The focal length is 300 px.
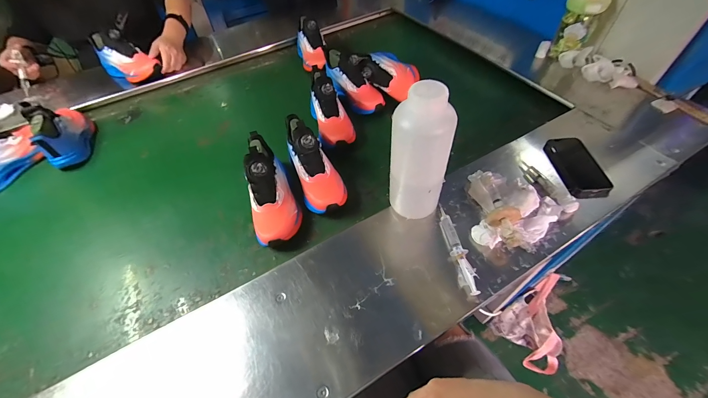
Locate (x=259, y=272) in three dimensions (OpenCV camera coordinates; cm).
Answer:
(-17.6, 13.7, 55.7)

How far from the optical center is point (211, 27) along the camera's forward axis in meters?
1.539

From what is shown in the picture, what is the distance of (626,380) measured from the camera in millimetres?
1001

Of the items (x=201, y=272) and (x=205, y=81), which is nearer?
(x=201, y=272)

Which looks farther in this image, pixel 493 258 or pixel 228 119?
pixel 228 119

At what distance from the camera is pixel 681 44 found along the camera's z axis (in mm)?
757

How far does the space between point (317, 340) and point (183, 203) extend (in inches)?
17.08

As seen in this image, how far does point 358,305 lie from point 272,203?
24.9 cm

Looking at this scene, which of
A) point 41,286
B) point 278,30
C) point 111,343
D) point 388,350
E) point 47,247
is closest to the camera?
point 388,350

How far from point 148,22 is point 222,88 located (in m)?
0.414

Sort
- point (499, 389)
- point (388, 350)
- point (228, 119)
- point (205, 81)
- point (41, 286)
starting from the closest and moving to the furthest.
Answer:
point (499, 389) < point (388, 350) < point (41, 286) < point (228, 119) < point (205, 81)

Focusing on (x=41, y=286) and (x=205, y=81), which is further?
(x=205, y=81)

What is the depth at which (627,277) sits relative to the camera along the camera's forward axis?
129.3 cm

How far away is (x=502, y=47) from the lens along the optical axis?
1.098 m

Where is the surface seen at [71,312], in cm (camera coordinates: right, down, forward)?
(-49.9, 20.1, 53.0)

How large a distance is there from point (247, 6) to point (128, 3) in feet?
2.226

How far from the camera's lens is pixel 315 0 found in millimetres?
1261

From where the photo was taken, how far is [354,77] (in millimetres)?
801

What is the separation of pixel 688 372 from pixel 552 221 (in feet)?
3.374

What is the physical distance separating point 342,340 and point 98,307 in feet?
1.463

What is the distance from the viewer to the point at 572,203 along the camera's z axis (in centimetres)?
54.3

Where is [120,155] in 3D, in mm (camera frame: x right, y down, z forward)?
(-618, -116, 792)

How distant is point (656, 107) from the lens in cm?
74.8
